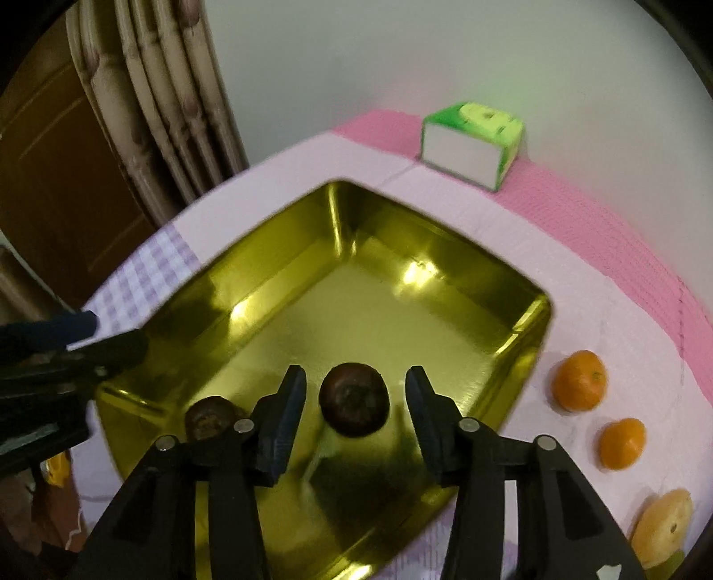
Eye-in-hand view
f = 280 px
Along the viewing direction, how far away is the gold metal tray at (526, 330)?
0.149 m

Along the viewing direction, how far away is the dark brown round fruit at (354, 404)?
0.127 m

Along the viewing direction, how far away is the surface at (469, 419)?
0.077 m

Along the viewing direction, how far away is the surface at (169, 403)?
0.152 m

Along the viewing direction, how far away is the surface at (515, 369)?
0.131 m

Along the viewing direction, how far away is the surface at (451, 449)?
0.069 m

